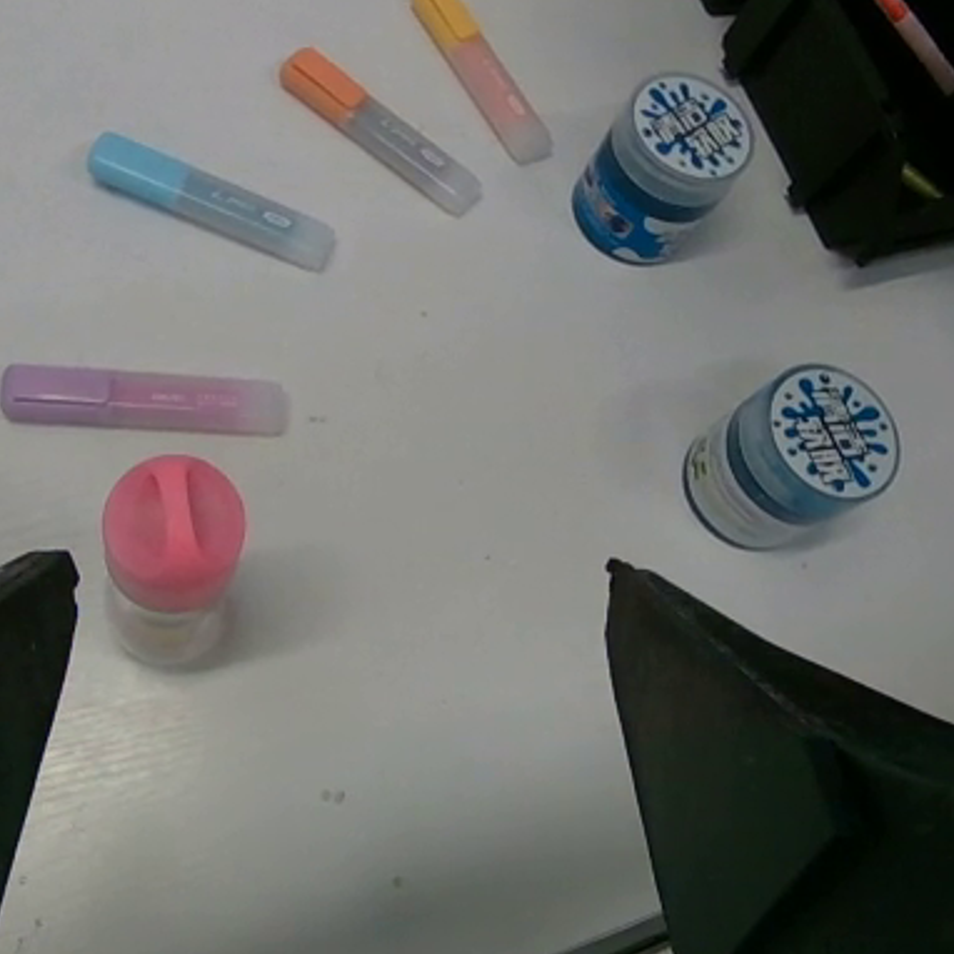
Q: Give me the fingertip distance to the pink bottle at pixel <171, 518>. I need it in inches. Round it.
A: I'd put it at 5 in.
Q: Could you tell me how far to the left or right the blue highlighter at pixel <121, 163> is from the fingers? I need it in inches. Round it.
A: Around 4 in to the left.
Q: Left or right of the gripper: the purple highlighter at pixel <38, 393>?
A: That's left.
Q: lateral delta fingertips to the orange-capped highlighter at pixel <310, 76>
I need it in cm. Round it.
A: Should be 3 cm to the left.
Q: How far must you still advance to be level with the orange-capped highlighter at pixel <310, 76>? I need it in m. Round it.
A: 0.38 m more.
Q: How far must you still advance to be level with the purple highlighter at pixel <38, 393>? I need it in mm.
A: 197 mm from the fingertips.
